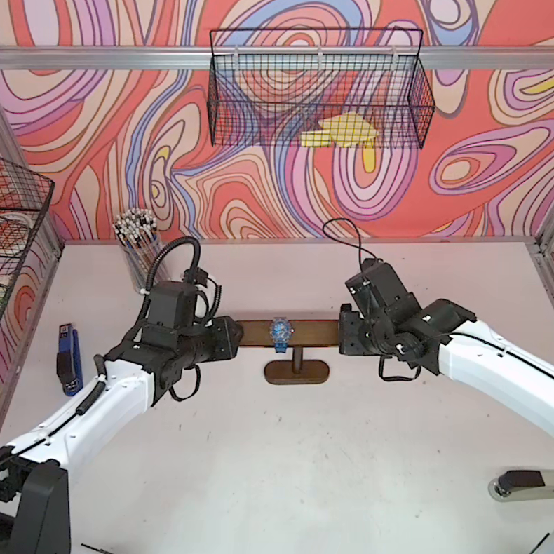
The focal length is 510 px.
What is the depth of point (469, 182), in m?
1.150
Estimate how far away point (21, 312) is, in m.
1.125
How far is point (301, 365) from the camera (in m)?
0.975
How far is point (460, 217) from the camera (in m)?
1.224
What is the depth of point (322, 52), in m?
0.890
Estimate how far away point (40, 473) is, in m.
0.439
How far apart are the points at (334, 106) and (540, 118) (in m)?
0.416
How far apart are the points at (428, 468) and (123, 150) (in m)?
0.859
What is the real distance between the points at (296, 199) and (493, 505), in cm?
72.5
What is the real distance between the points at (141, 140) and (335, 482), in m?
0.766
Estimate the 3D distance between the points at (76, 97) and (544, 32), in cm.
86.5
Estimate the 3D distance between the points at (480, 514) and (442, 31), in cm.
82.6
